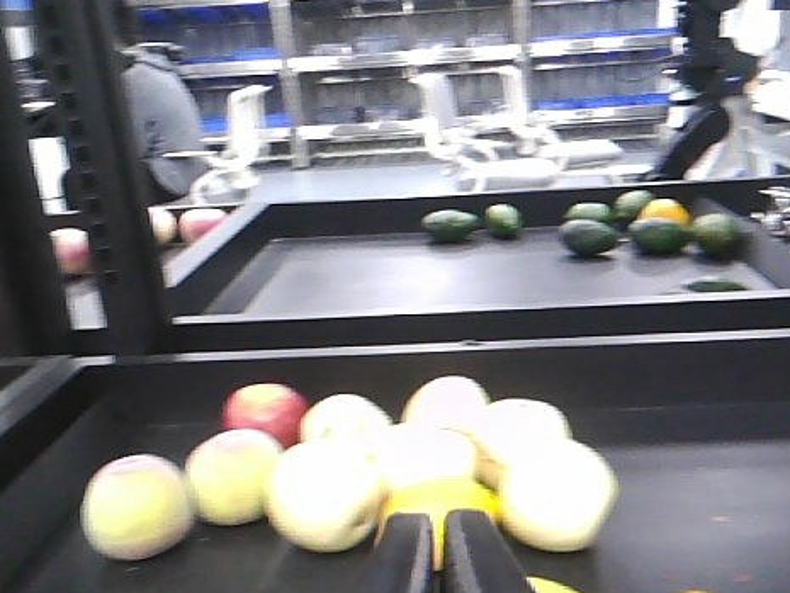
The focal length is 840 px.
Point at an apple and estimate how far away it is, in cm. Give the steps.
Position in the image: (135, 508)
Edge pixels: (118, 458), (151, 557)
Size in the image = sqrt((151 - 118)^2 + (557 - 458)^2) = 104 px
Real size ≈ 8.0 cm
Distance from the camera = focal length * real size / size in the image = 840 * 8.0 / 104 = 64.6 cm
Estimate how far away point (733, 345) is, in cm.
81.4
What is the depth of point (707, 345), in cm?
81.5
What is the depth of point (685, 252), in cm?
136.6
